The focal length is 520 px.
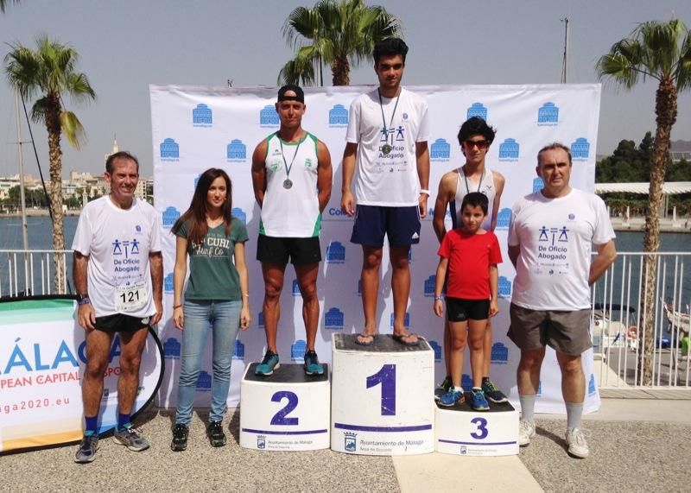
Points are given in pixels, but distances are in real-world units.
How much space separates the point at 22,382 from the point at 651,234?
11114 millimetres

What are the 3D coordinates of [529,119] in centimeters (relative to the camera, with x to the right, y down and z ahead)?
(140, -97, 393)

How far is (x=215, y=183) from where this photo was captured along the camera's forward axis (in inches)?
121

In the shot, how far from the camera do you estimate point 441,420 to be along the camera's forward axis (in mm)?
3133

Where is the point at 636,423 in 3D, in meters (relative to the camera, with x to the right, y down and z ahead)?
(2.08, 1.27, 3.68)

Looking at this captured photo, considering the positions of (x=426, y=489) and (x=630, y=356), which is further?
(x=630, y=356)

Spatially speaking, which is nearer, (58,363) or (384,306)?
(58,363)

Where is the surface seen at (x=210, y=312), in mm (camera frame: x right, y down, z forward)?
(-827, 407, 3150)

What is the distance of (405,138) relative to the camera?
3389 millimetres

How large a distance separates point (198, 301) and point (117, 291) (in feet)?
1.52

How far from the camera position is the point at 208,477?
2811mm

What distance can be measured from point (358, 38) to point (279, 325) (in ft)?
34.3

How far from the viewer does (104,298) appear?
9.86ft

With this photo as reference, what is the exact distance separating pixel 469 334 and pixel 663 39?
999cm

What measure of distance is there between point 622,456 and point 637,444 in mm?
267

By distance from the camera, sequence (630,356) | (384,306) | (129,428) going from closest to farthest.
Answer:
(129,428) < (384,306) < (630,356)

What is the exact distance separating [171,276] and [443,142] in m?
2.36

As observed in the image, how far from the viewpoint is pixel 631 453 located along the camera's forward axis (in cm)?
318

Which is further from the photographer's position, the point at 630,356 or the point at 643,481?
the point at 630,356

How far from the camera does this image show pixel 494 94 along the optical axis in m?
3.92

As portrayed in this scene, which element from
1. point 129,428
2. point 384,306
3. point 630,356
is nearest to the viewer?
point 129,428

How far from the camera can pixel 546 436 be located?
3449mm

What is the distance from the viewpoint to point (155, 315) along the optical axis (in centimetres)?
320
